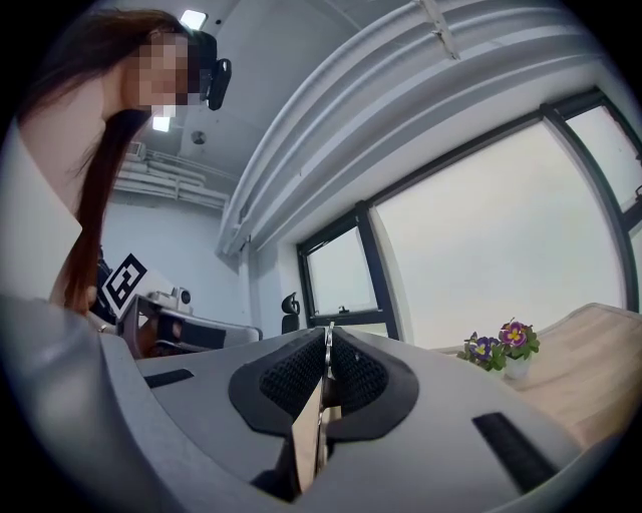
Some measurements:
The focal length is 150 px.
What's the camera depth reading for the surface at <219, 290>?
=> 1.83 m.
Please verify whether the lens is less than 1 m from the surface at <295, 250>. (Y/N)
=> N.
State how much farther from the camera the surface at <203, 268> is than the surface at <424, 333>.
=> 0.95 m.
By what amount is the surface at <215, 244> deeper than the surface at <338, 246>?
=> 0.61 m.
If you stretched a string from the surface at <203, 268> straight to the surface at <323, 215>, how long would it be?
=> 1.84 m.
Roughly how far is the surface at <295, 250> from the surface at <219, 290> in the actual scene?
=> 1.26 m.
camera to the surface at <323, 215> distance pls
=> 1.30 m.
